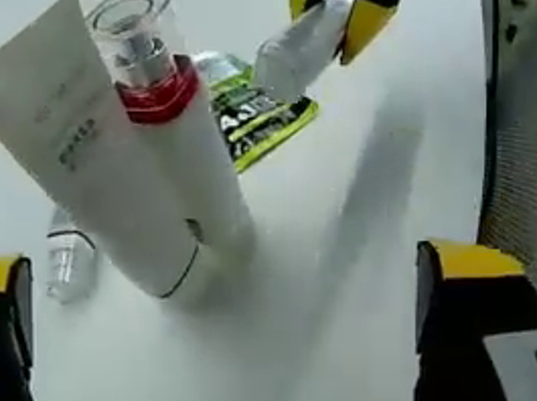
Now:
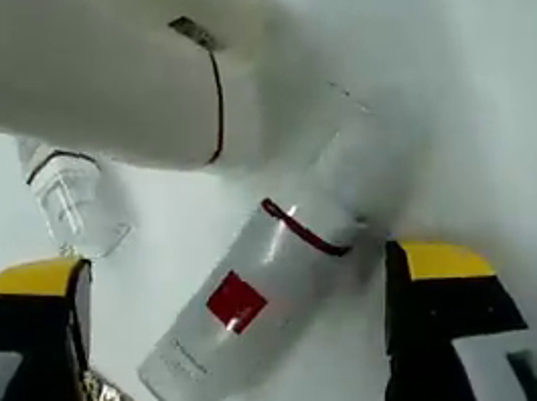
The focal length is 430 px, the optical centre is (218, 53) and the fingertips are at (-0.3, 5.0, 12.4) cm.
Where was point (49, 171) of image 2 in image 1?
[66, 239]
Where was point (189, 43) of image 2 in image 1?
[189, 233]
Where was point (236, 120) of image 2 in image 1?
[190, 283]
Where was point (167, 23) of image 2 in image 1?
[185, 218]
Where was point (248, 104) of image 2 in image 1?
[201, 279]
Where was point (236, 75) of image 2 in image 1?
[203, 262]
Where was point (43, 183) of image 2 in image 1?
[58, 243]
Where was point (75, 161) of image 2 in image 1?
[85, 242]
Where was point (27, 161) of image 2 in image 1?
[56, 223]
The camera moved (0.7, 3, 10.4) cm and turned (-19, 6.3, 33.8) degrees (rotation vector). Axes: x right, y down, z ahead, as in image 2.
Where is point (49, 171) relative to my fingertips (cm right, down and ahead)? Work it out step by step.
Match in image 1: (66, 239)
Lens distortion: too large to triangulate
Estimated depth ≈ 17.4 cm
Right of the camera ≈ -7.4 cm
Down from the camera ≈ 5.2 cm
From the fingertips = (right, down, depth) - fingertips = (-7.4, 5.2, 17.4) - (-0.3, 5.0, 12.4) = (-7.1, 0.2, 5.0) cm
Would the fingertips close on that exact spot? no
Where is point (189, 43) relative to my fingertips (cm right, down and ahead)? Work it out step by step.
Match in image 1: (189, 233)
Lens distortion: too large to triangulate
Estimated depth ≈ 13.4 cm
Right of the camera = (x - centre x) * depth / focal length = (189 - 218) * 13.4 / 430 = -0.9 cm
Down from the camera = (y - centre y) * depth / focal length = (43 - 53) * 13.4 / 430 = -0.3 cm
From the fingertips = (right, down, depth) - fingertips = (-0.9, -0.3, 13.4) - (-0.3, 5.0, 12.4) = (-0.6, -5.3, 1.0) cm
Would the fingertips close on that exact spot? no
